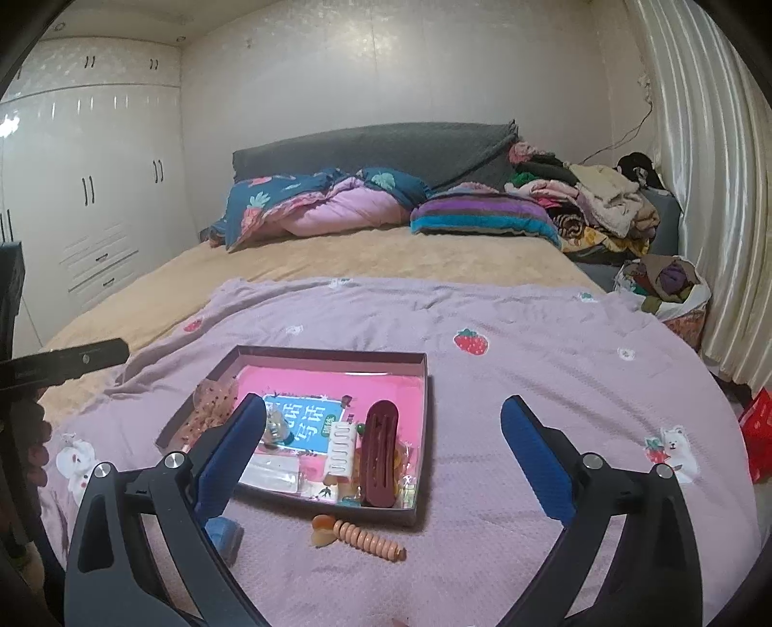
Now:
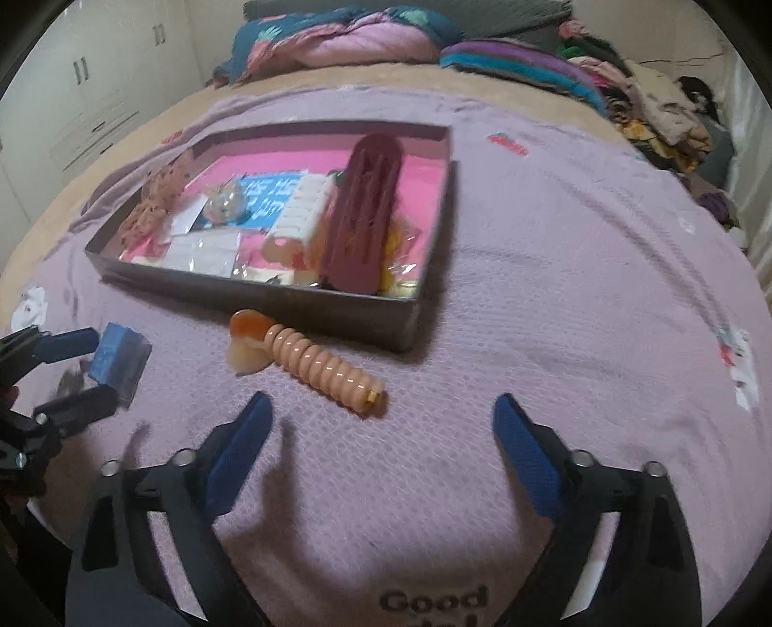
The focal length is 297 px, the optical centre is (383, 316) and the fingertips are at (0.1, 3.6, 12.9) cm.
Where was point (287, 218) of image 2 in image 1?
[334, 460]
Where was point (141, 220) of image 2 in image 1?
[200, 427]
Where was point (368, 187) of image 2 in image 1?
[380, 437]
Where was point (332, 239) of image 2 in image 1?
[364, 474]
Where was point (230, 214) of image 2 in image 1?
[278, 436]
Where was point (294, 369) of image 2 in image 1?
[353, 543]
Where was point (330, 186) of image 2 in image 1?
[354, 433]
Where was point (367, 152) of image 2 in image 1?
[376, 416]
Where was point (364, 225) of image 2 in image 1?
[380, 463]
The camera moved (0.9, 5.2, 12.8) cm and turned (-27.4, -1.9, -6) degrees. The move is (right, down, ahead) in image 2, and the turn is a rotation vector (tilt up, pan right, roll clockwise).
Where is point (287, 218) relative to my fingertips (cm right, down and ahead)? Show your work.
In image 1: (334, 460)
Lens distortion: too large to triangulate
Depth by eye ≈ 14.9 cm
Right of the camera ≈ -5.2 cm
Down from the camera ≈ -5.3 cm
From the fingertips = (right, down, depth) - fingertips = (-5.2, -5.3, 14.9) - (0.1, 3.6, 12.9) = (-5.3, -8.9, 2.0) cm
Would closing now pinch that exact spot? no
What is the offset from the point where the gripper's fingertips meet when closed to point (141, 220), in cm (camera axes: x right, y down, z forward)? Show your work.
In image 1: (200, 427)
Lens distortion: too large to triangulate
Depth by eye ≈ 18.7 cm
Right of the camera ≈ -21.5 cm
Down from the camera ≈ -8.6 cm
From the fingertips = (right, down, depth) - fingertips = (-21.5, -8.6, 18.7) - (0.1, 3.6, 12.9) = (-21.6, -12.2, 5.8) cm
Would closing now pinch that exact spot? no
